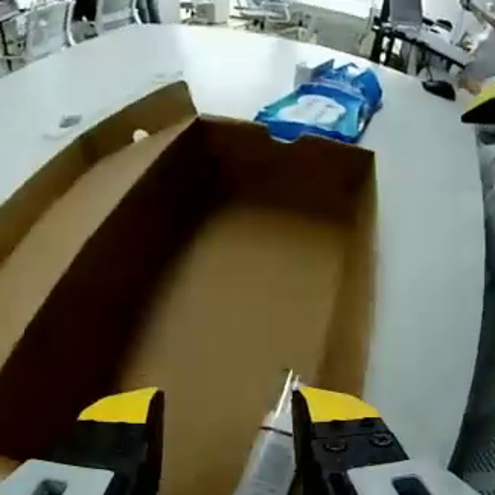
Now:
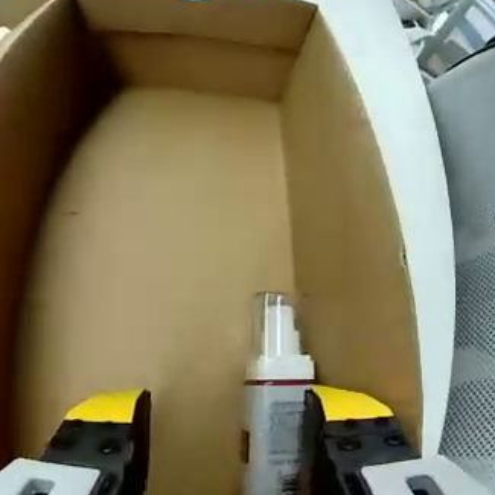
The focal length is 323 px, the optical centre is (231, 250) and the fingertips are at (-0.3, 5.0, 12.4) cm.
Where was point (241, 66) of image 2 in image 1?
[318, 196]
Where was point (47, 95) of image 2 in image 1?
[173, 195]
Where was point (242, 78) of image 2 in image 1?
[319, 205]
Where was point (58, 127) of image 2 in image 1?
[177, 218]
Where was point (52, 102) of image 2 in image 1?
[175, 201]
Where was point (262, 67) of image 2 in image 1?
[334, 199]
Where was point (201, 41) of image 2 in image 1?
[291, 170]
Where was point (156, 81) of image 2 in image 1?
[254, 197]
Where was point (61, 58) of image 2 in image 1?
[185, 170]
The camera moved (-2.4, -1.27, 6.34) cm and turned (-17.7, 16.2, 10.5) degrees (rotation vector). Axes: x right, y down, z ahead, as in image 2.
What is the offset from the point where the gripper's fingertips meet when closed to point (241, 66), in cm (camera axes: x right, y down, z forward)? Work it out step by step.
Match in image 1: (318, 196)
Lens distortion: too large to triangulate
Estimated depth: about 19.4 cm
Right of the camera: about 0.7 cm
Down from the camera: about -12.5 cm
From the fingertips = (right, down, depth) - fingertips = (0.7, -12.5, 19.4) - (-0.3, 5.0, 12.4) = (1.0, -17.5, 7.0) cm
Between the fingers? no
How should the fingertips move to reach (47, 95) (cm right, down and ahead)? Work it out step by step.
Match in image 1: (173, 195)
Lens distortion: too large to triangulate
Estimated depth: about 14.5 cm
Right of the camera: about -10.3 cm
Down from the camera: about -8.7 cm
From the fingertips = (right, down, depth) - fingertips = (-10.3, -8.7, 14.5) - (-0.3, 5.0, 12.4) = (-10.0, -13.7, 2.1) cm
Between the fingers? no
